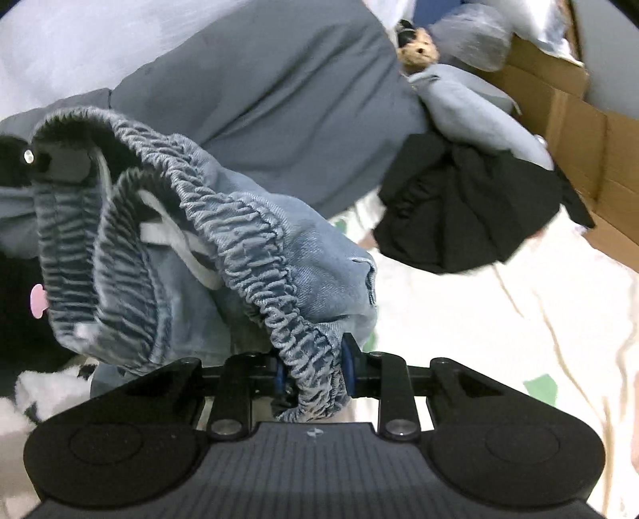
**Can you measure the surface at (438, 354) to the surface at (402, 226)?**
Just about 0.197 m.

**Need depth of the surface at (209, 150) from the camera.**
0.418 m or so.

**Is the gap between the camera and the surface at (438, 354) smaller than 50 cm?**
yes

